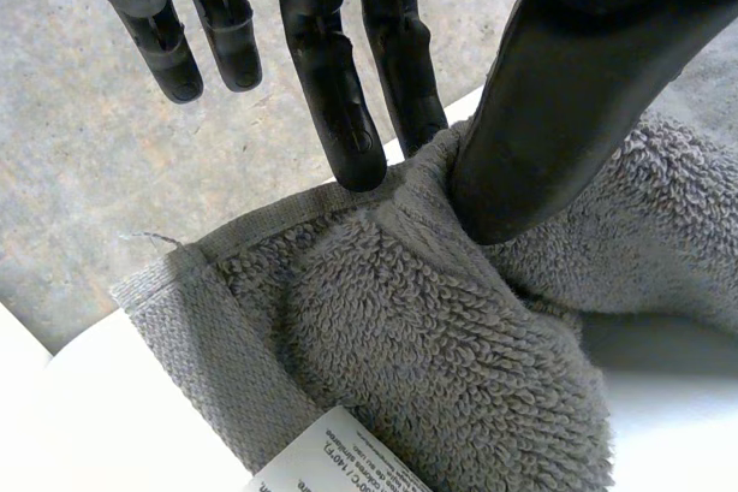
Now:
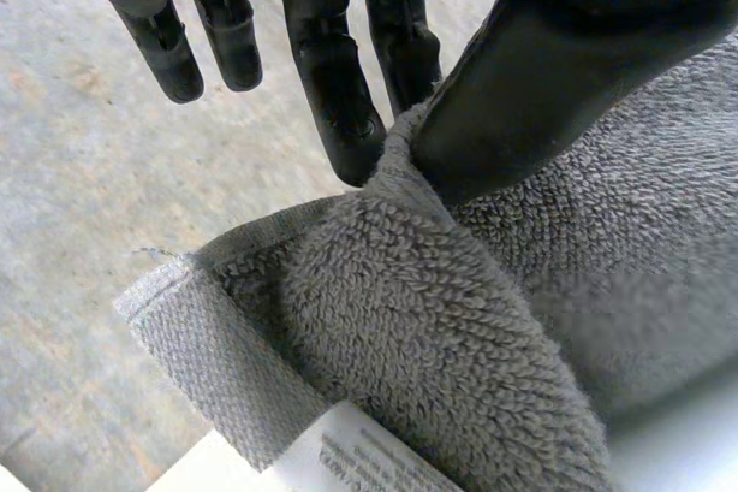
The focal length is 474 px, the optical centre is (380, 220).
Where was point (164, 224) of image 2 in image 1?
[136, 94]
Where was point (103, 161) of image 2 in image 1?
[82, 22]
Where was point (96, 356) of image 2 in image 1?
[64, 202]
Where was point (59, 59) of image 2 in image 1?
out of view
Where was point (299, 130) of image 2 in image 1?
[277, 27]
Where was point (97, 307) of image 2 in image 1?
[68, 159]
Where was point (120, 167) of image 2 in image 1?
[98, 31]
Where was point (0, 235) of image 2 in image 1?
out of view
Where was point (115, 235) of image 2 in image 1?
[89, 96]
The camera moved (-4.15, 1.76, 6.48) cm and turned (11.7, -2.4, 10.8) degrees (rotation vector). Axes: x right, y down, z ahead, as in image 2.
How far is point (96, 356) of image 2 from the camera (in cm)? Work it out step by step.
In image 1: (64, 202)
Lens distortion: small
Without the rotation = (64, 202) rotated by (-11.7, 2.4, -10.8) degrees = (96, 356)
Shift in x = 96 - 96 = 0 px, too small to triangulate
Estimated depth ≈ 53.0 cm
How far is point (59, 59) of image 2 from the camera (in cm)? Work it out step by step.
In image 1: out of view, so can't triangulate
Estimated depth ≈ 53.0 cm
